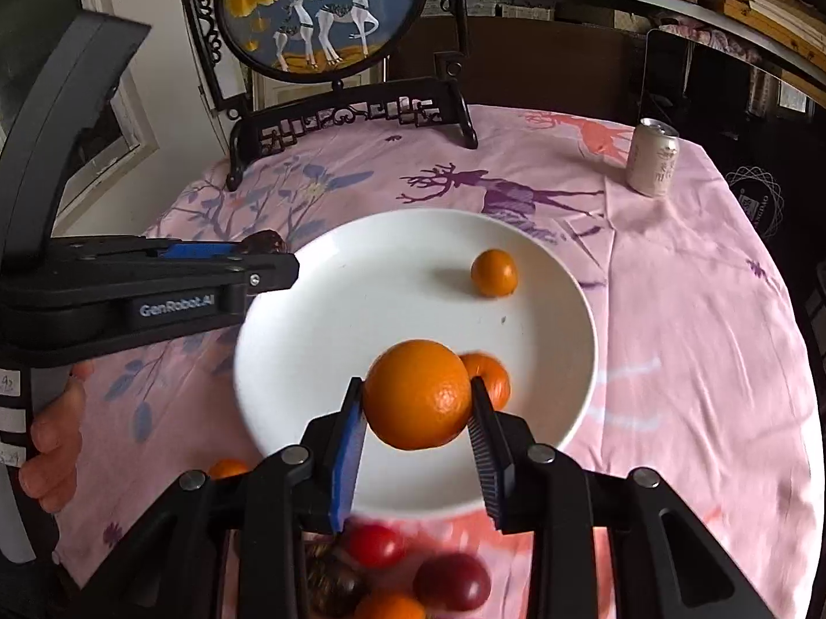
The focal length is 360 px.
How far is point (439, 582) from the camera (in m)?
0.133
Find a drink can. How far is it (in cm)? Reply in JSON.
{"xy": [652, 157], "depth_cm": 33.6}
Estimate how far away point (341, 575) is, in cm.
14.5
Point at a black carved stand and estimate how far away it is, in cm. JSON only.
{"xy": [349, 115], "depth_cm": 50.5}
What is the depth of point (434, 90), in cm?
48.2
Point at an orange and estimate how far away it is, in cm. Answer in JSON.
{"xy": [416, 395], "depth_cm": 10.2}
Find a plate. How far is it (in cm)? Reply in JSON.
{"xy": [309, 360], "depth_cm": 25.8}
